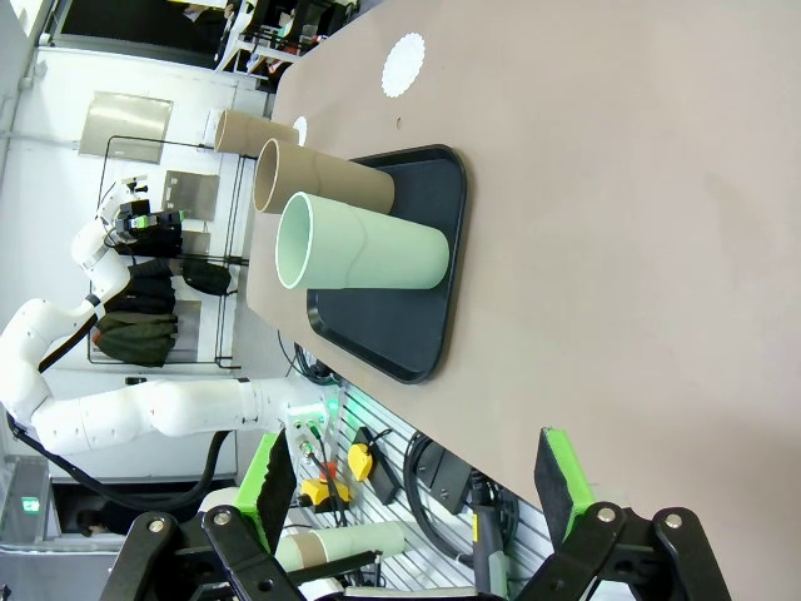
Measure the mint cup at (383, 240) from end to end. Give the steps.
Real size ≈ 17.0 cm
Edge pixels: (277, 240), (446, 240)
Size in the image = 446 - 277 = 169 px
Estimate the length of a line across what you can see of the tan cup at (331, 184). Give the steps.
Real size ≈ 17.3 cm
Edge pixels: (255, 173), (394, 193)
Size in the image = sqrt((394 - 255)^2 + (193 - 173)^2) = 140 px
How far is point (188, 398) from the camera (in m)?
0.819
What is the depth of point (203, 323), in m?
4.109
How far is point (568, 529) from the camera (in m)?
0.100
